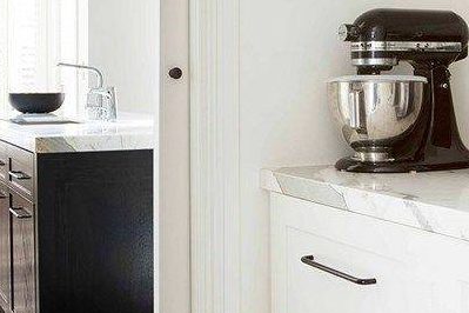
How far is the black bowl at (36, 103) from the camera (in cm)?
458.6
